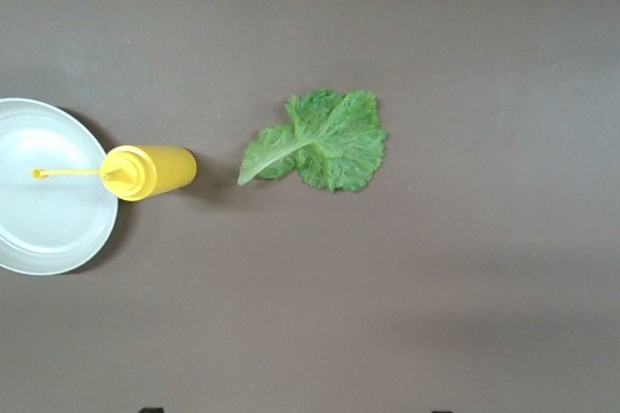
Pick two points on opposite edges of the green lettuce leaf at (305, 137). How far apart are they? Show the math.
True size ~ 13.9 cm
Edges: (258, 134), (383, 142)
Apparent size = sqrt((383 - 258)**2 + (142 - 134)**2) = 125 px
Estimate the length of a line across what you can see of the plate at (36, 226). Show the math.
True size ~ 19.6 cm
Edges: (36, 101), (36, 274)
Apparent size = 274 - 101 = 173 px
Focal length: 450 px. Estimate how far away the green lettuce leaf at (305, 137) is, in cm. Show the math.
Distance = focal length * true size / apparent size = 450 * 13.9 / 125 = 50.0 cm
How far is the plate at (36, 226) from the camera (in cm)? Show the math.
Distance = focal length * true size / apparent size = 450 * 19.6 / 173 = 51.0 cm
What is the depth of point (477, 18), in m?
0.493
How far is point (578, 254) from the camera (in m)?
0.549
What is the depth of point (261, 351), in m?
0.575
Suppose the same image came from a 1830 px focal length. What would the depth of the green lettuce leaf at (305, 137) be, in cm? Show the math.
Distance = focal length * true size / apparent size = 1830 * 13.9 / 125 = 203.5 cm
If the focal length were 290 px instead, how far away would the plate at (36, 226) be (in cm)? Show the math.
Distance = focal length * true size / apparent size = 290 * 19.6 / 173 = 32.9 cm
